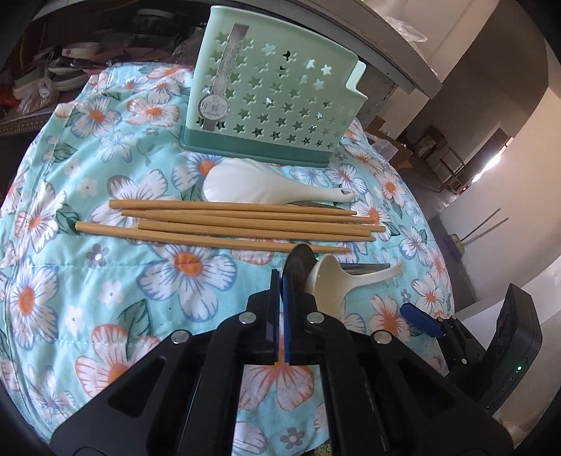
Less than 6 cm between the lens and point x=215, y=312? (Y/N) N
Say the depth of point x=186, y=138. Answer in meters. 0.185 m, roughly.
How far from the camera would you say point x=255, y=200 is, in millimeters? Maybe 182 mm.
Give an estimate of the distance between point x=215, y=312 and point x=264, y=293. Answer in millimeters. Around 47 mm.
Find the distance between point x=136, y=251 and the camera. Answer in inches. 4.6 in or so.
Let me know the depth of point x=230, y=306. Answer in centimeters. Roughly 12.9 cm from the viewpoint.
